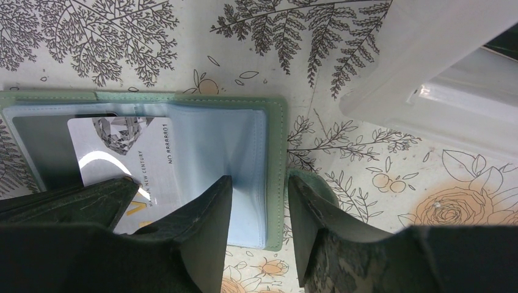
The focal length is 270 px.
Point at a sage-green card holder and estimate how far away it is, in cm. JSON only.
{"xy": [20, 103], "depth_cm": 14.0}
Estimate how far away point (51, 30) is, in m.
0.13
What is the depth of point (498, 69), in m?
0.11
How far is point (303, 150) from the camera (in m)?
0.14
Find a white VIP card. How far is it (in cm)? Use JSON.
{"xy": [123, 144], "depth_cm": 14.3}
